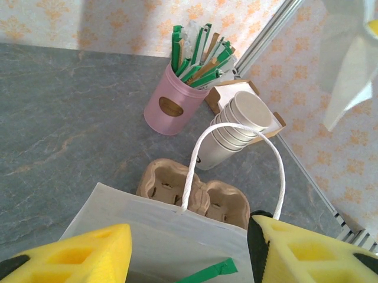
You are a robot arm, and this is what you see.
the pink tin at (168, 112) lateral side ... Left
fingertips to the pink tin at (168, 112) along approach axis ... 41.0 centimetres
